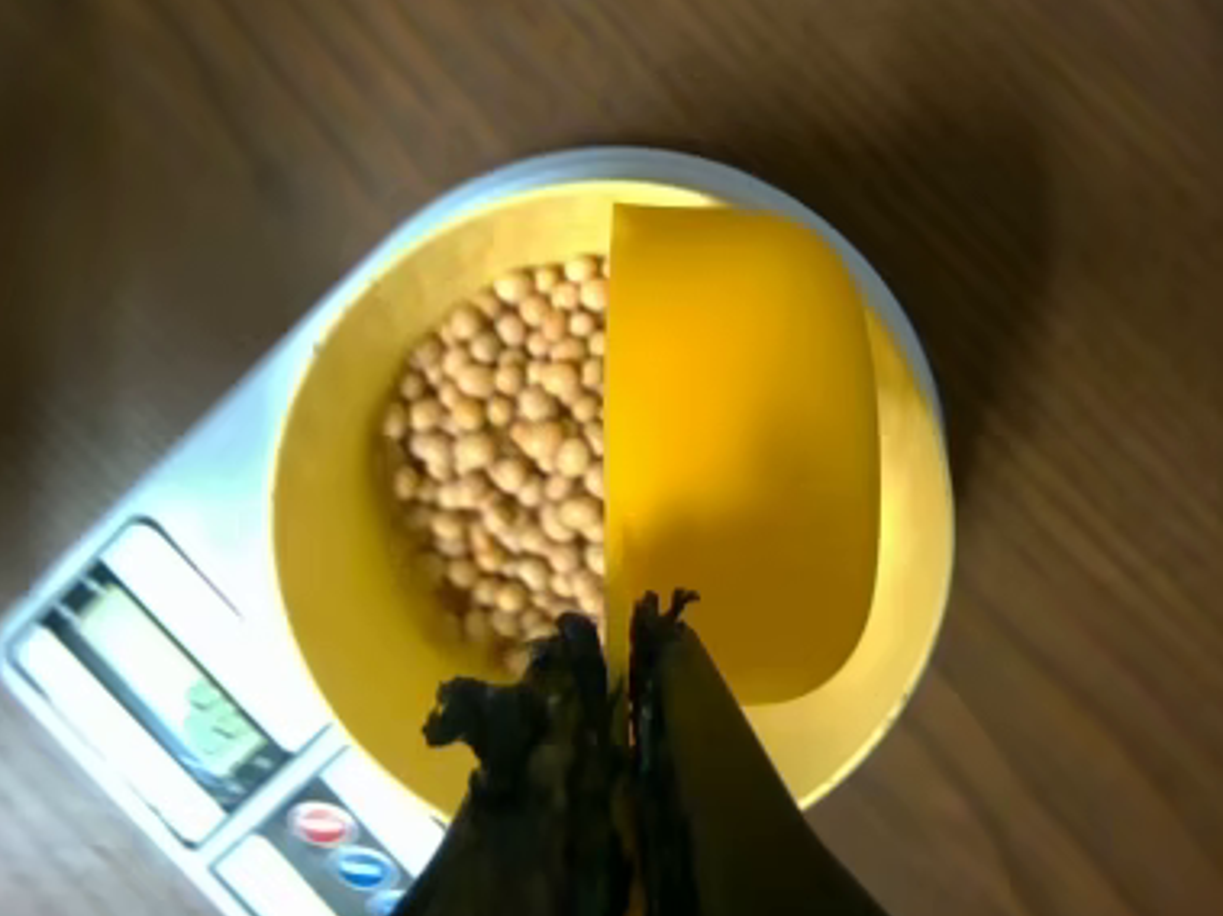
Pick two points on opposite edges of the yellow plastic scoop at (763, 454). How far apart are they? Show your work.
True size ~ 3.1 cm
Endpoints: (608, 454), (876, 454)
Apparent size = 876 - 608 = 268 px
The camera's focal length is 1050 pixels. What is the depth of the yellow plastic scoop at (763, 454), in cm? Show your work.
Distance = focal length * true size / apparent size = 1050 * 3.1 / 268 = 12.1 cm
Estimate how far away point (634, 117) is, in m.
0.259
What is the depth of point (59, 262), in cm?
26.5
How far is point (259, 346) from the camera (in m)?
0.264
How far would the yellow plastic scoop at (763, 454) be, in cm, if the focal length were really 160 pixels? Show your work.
Distance = focal length * true size / apparent size = 160 * 3.1 / 268 = 1.9 cm
